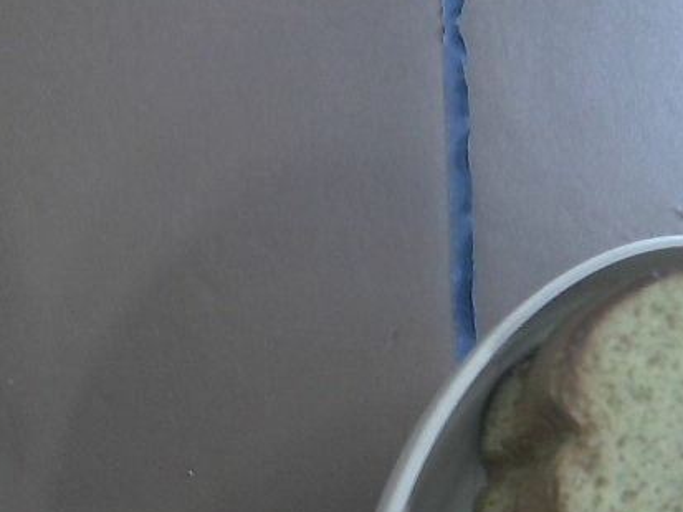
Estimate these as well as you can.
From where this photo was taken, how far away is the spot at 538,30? Depth: 11.2 inches.
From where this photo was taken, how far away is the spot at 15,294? Depth: 7.5 inches.
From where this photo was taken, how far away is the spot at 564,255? Depth: 11.1 inches.
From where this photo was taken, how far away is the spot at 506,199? Depth: 10.7 inches.
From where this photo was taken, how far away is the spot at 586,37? Depth: 11.6 inches.
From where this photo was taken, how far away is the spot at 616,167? Depth: 11.8 inches.
